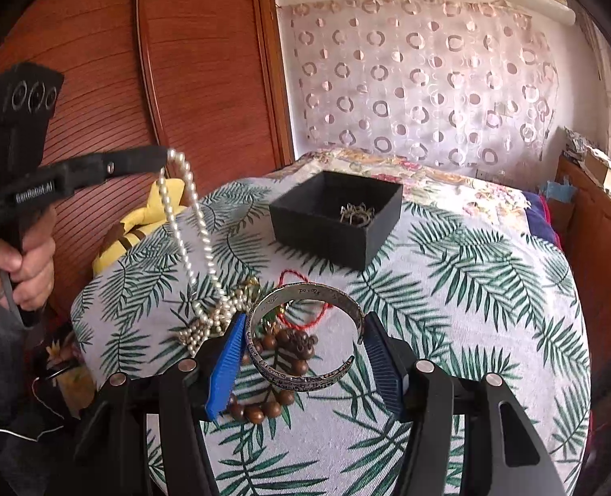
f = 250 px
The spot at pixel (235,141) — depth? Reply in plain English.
1.13 m.
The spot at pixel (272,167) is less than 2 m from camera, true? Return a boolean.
true
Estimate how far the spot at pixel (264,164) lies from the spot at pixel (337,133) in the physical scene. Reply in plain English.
~1.07 m
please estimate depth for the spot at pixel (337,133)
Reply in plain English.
Looks like 2.10 m.
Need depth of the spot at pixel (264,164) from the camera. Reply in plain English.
About 1.37 m.
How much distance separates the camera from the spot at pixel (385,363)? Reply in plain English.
I'd estimate 0.08 m.
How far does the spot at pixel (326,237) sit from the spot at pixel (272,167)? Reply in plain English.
It comes to 1.27 m.
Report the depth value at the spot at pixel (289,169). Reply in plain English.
1.28 m from the camera.
